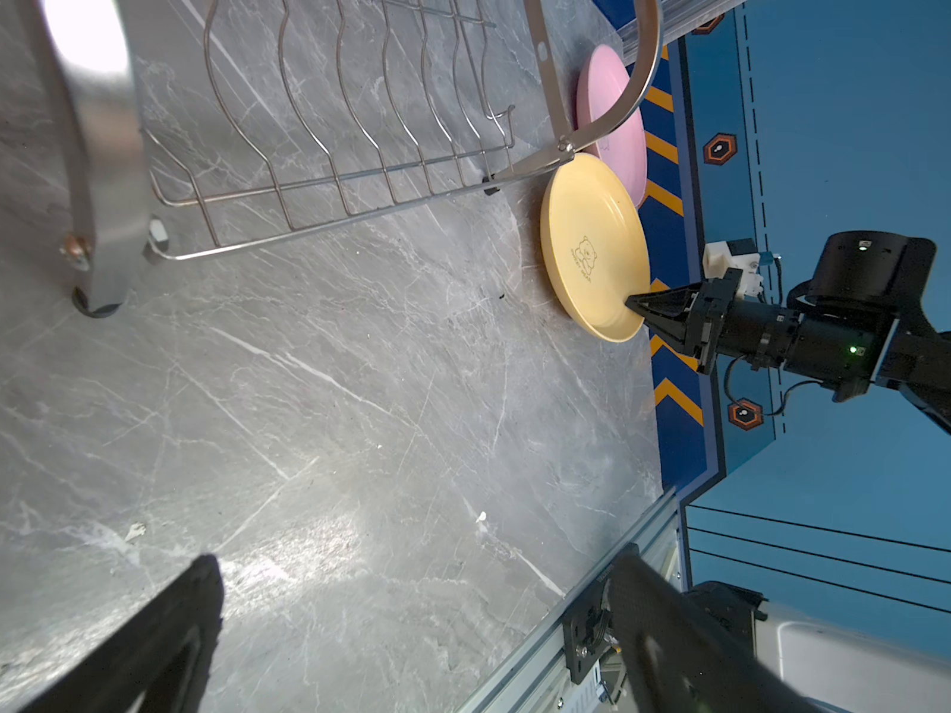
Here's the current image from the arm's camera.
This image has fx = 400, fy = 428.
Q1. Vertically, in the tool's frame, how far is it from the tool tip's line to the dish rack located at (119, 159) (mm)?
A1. up 84

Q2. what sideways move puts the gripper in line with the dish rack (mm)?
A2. left 54

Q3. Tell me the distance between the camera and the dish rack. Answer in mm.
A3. 74

